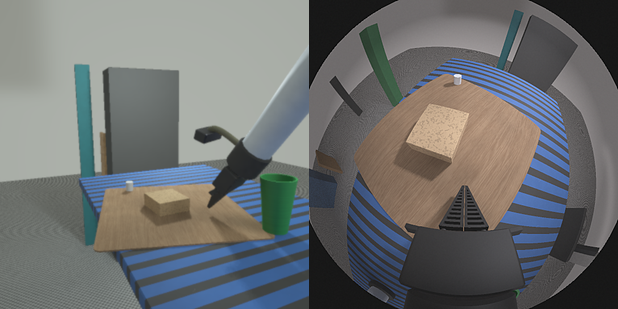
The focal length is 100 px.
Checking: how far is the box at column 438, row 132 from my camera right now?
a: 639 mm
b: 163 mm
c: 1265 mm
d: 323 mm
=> b
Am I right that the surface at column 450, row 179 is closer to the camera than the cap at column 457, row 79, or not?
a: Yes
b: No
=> a
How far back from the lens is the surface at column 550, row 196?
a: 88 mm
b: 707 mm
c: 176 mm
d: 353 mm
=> c
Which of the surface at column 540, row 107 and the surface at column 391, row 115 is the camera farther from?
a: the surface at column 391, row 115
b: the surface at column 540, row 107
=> b
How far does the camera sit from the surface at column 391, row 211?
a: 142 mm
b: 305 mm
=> a
